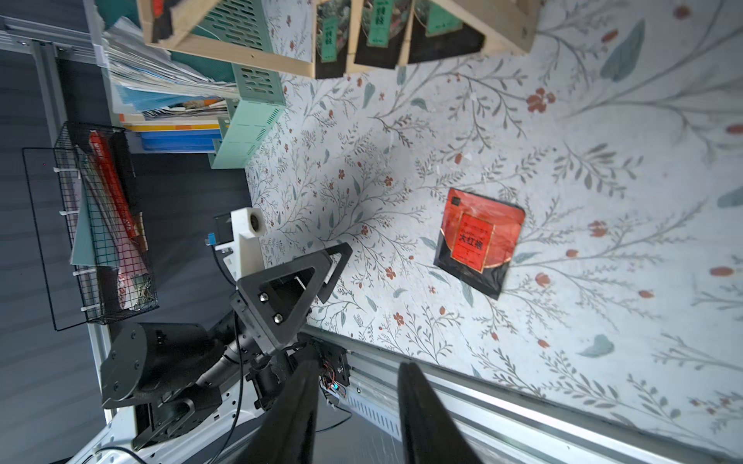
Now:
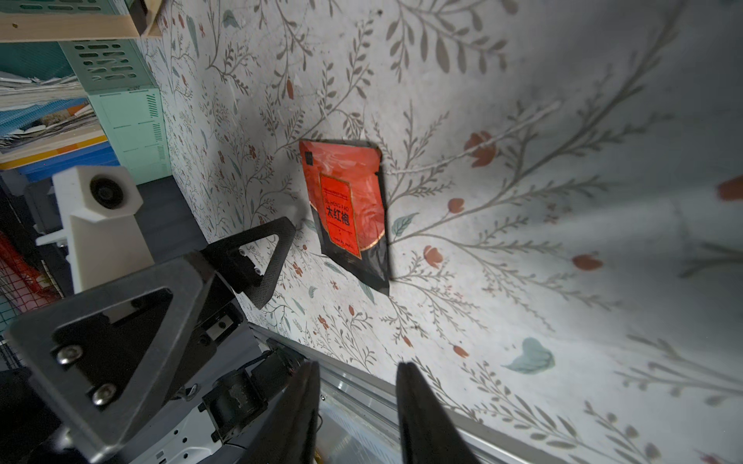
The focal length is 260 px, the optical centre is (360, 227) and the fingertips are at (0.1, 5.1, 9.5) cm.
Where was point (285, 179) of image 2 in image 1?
[417, 207]
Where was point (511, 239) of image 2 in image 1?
[603, 277]
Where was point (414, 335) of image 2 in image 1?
[504, 331]
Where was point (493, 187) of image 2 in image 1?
[600, 248]
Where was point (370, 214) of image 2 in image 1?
[502, 246]
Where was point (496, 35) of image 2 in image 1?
[622, 184]
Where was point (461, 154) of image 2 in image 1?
[585, 228]
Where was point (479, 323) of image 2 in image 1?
[565, 324]
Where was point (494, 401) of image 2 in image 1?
[560, 379]
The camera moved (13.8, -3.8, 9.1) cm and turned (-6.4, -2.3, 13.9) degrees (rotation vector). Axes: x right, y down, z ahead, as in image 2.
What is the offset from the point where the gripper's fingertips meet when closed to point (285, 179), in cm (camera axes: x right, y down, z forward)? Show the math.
Same point in image 1: (417, 207)
Lens distortion: small
With the camera's turn undone = (417, 207) rotated by (6.4, 2.3, -13.9) degrees = (419, 163)
Parallax in x = 419 - 285 = 134 px
Pixels from centre = 419 - 360 = 59 px
Depth = (focal length * move right - pixels from centre * move ahead) / parallax = (260 * 13.8 - 59 * 9.1) / 134 = (3588 - 536.9) / 134 = 3051.1 / 134 = 22.8 cm
Right of the camera ≈ -6.6 cm
Down from the camera ≈ -3.9 cm
From the fingertips = (right, down, depth) - fingertips = (-6.6, -3.9, 22.8) - (0.1, 5.1, 9.5) = (-6.7, -9.0, 13.3) cm
Would closing now pinch that exact spot? no
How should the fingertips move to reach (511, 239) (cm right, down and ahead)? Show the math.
Same point in image 1: (603, 277)
Lens distortion: small
With the camera's turn undone = (603, 277) rotated by (6.4, 2.3, -13.9) degrees = (624, 186)
Parallax in x = 624 - 511 = 113 px
Pixels from centre = 624 - 360 = 264 px
Depth = (focal length * move right - pixels from centre * move ahead) / parallax = (260 * 13.8 - 264 * 9.1) / 113 = (3588 - 2402.4) / 113 = 1185.6 / 113 = 10.5 cm
Right of the camera = (x - centre x) * depth / focal length = (511 - 360) * 10.5 / 260 = 6.1 cm
Down from the camera = (y - centre y) * depth / focal length = (239 - 227) * 10.5 / 260 = 0.5 cm
From the fingertips = (right, down, depth) - fingertips = (6.1, 0.5, 10.5) - (0.1, 5.1, 9.5) = (6.0, -4.6, 1.0) cm
Would closing now pinch that exact spot? no
